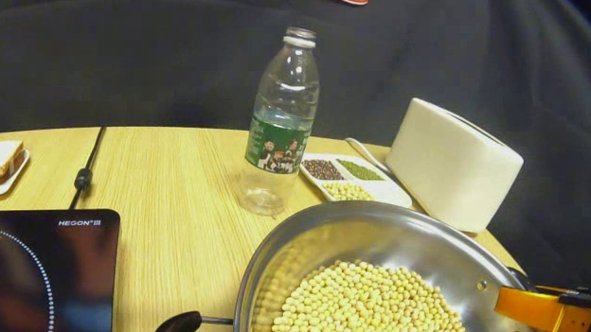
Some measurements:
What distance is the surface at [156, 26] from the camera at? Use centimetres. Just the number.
47.4
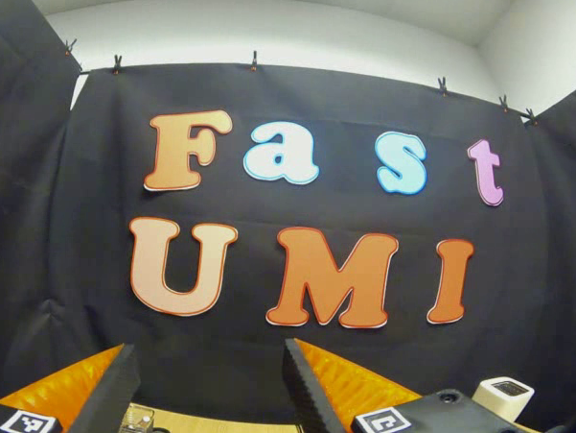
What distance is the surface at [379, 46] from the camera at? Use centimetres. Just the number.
199.4
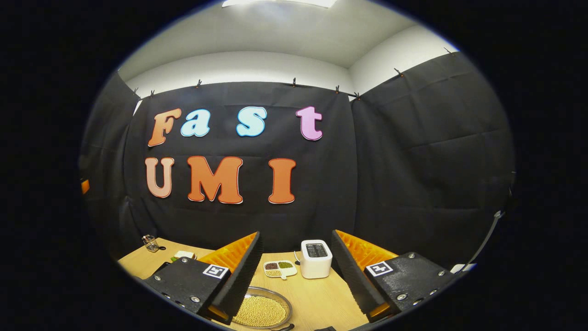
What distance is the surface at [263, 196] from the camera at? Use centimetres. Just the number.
86.4
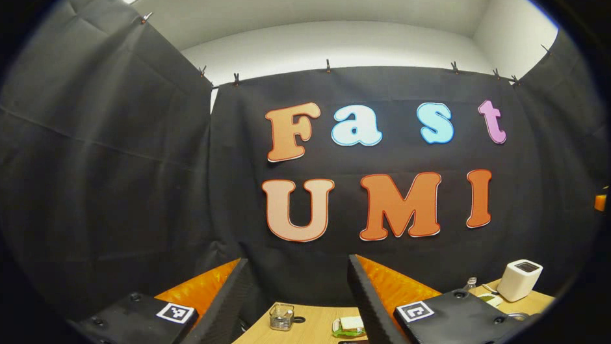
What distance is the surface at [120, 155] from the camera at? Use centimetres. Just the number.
46.6
